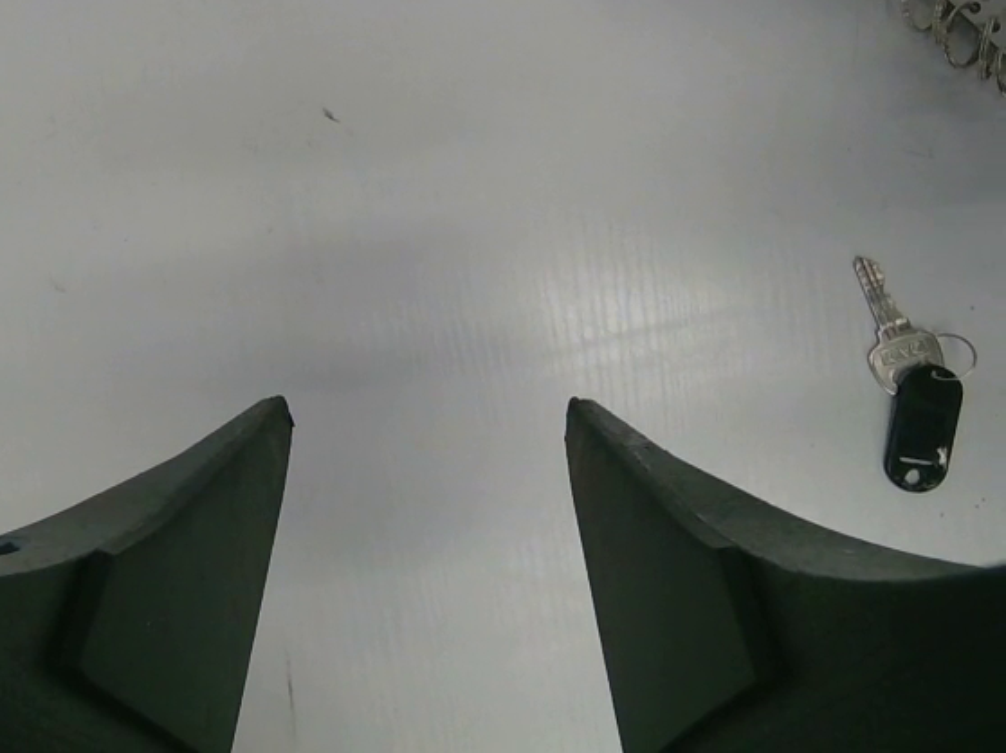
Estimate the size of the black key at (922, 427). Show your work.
Physical size ≈ 4.7 cm
Edge pixels: (911, 491), (934, 365)
Apparent size = √((934 - 911)² + (491 - 365)²) = 128 px
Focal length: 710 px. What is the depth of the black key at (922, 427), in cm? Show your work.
Depth = focal length × physical size / apparent size = 710 × 4.7 / 128 = 26.1 cm
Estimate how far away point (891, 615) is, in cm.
4.5
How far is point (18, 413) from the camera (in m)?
0.286
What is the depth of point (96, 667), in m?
0.066
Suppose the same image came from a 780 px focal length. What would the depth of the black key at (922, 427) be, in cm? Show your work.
Depth = focal length × physical size / apparent size = 780 × 4.7 / 128 = 28.6 cm
